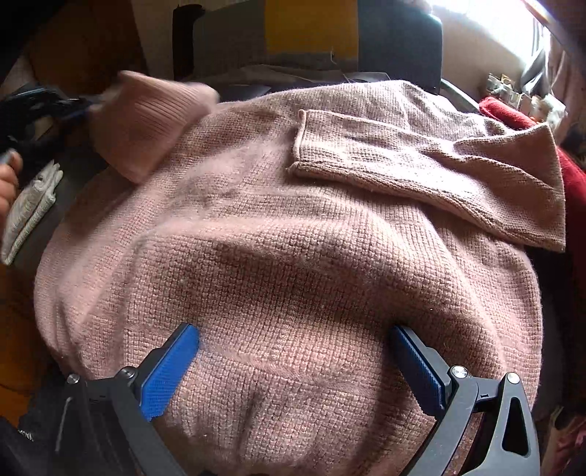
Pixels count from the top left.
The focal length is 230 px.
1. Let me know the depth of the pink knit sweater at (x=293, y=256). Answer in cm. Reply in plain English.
Seen from the camera, the pink knit sweater at (x=293, y=256) lies at a depth of 9.5 cm.
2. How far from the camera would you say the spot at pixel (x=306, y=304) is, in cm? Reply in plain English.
In this image, the depth of the spot at pixel (x=306, y=304) is roughly 9.8 cm.
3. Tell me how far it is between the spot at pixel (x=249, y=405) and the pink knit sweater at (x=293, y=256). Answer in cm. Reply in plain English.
Measured in 3D, the distance from the spot at pixel (x=249, y=405) to the pink knit sweater at (x=293, y=256) is 7.0 cm.
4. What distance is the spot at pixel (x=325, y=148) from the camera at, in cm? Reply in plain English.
In camera coordinates, the spot at pixel (x=325, y=148) has a depth of 13.3 cm.
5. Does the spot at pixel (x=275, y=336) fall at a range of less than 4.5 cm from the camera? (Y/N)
N.
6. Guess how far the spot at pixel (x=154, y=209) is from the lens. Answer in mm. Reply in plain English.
The camera sees the spot at pixel (x=154, y=209) at a depth of 139 mm.
